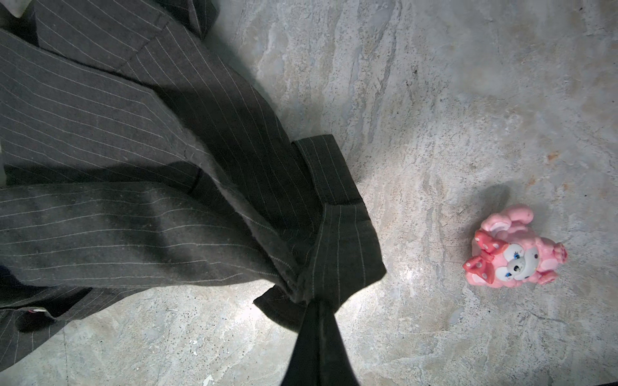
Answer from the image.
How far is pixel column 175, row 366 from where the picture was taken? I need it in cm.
approximately 25.0cm
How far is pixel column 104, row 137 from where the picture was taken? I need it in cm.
approximately 21.9cm
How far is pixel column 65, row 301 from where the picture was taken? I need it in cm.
approximately 23.5cm
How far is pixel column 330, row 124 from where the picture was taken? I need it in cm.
approximately 20.8cm
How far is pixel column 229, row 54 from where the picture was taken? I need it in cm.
approximately 21.3cm
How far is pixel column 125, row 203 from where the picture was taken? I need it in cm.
approximately 18.3cm
